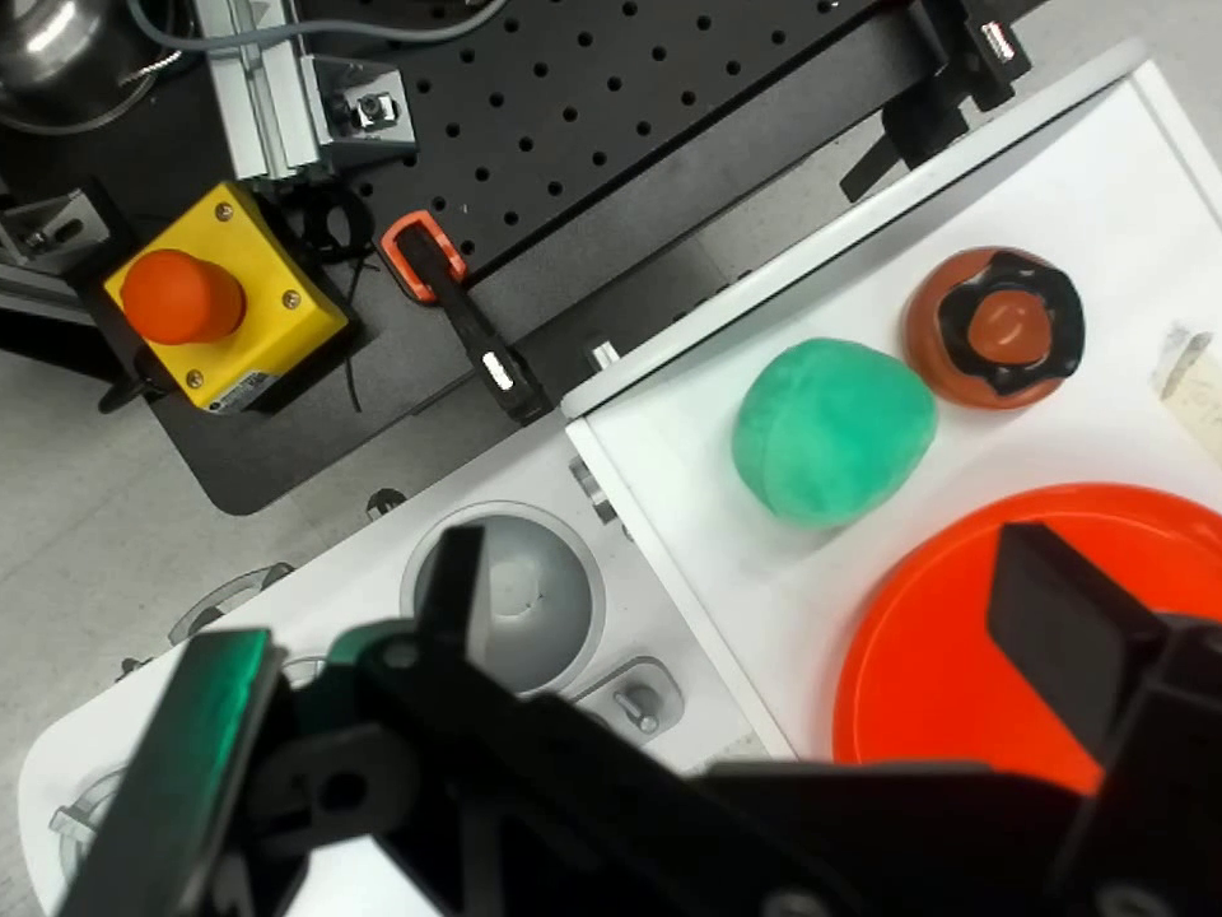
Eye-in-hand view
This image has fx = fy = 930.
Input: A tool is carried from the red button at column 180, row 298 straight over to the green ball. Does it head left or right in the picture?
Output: Right
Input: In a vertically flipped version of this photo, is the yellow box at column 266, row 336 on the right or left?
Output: Left
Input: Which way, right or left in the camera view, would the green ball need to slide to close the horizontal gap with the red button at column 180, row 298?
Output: Left
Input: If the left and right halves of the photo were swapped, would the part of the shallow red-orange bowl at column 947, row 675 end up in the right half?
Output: No
